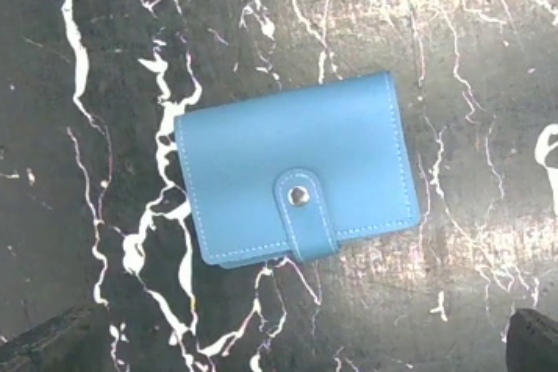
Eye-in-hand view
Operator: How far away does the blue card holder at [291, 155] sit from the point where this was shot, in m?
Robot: It's roughly 0.314 m from the lens.
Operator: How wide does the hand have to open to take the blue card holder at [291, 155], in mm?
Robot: I'd estimate 104 mm.
